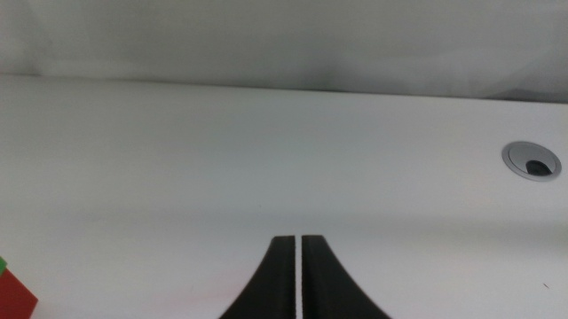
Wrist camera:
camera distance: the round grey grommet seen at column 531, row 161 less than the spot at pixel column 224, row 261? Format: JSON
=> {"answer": false}
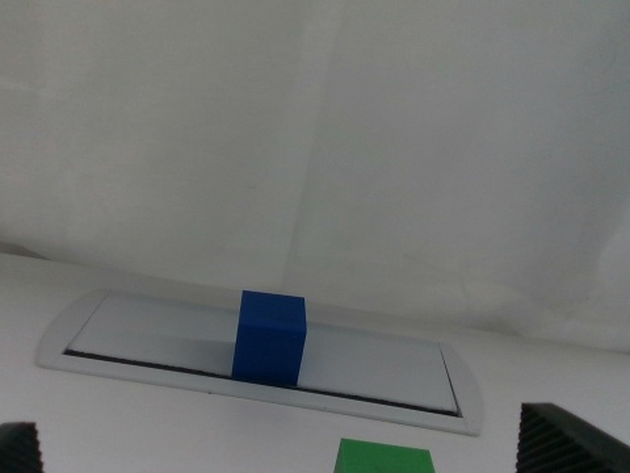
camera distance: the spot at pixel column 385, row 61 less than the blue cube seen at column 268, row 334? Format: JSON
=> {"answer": false}
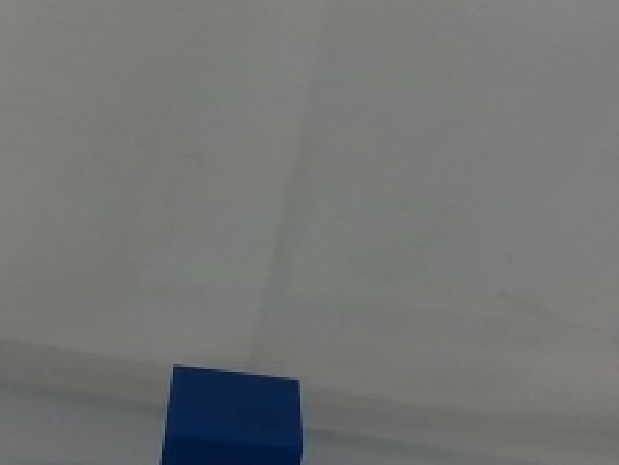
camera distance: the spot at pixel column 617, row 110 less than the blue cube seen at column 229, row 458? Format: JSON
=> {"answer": false}
